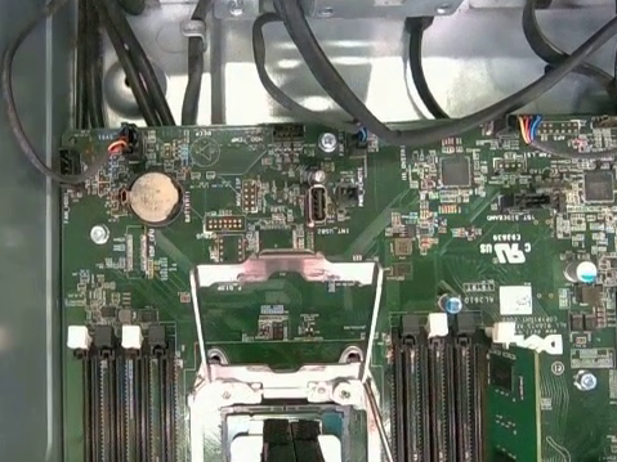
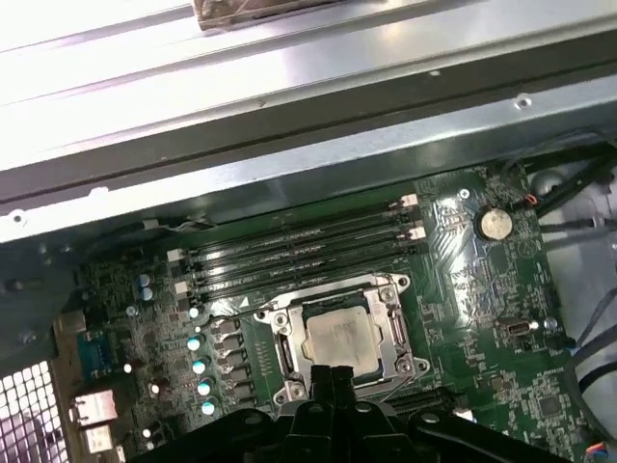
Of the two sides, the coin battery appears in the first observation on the left.
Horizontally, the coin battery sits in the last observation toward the right.
